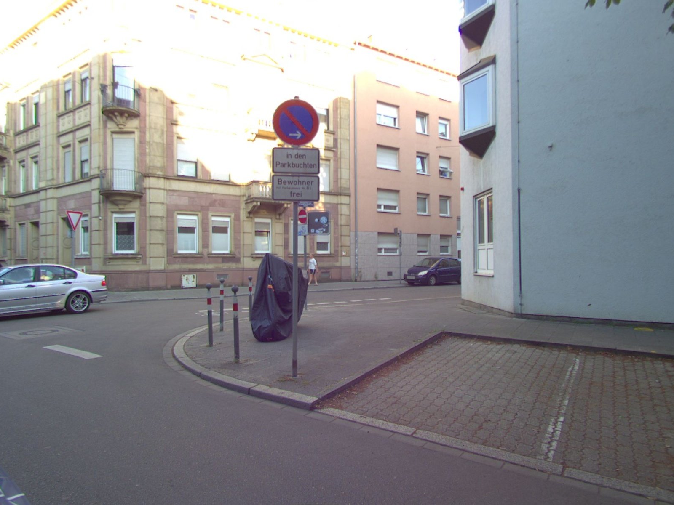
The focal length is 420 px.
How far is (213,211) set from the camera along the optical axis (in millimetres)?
20470

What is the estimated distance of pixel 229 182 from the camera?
69.1 feet

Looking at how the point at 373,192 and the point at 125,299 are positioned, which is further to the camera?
the point at 373,192

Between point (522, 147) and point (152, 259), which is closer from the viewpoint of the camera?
point (522, 147)

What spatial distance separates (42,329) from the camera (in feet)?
29.4

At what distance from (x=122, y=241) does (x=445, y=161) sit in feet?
72.0

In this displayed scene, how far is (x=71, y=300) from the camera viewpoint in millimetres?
11168

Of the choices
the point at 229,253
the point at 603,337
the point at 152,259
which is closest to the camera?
the point at 603,337

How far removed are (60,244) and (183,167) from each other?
25.0ft

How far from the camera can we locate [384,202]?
27.3m

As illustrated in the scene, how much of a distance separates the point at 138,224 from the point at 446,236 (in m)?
20.6

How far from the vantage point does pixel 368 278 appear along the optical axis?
26.0m

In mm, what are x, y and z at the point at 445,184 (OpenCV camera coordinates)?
(7667, -4706, 30267)

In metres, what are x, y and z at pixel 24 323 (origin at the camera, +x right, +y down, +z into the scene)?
(-7.50, 1.66, 9.70)

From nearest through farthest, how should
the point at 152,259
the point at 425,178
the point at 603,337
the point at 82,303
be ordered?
1. the point at 603,337
2. the point at 82,303
3. the point at 152,259
4. the point at 425,178

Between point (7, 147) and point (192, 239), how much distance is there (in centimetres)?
1396

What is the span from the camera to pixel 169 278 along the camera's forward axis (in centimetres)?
1906

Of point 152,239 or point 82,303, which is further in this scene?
point 152,239

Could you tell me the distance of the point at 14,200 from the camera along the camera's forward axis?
23711 millimetres

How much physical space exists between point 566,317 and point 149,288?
640 inches

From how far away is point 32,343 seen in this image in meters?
7.23

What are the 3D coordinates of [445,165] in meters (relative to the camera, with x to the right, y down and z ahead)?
(7.78, -6.10, 30.66)

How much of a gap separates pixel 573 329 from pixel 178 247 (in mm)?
16773
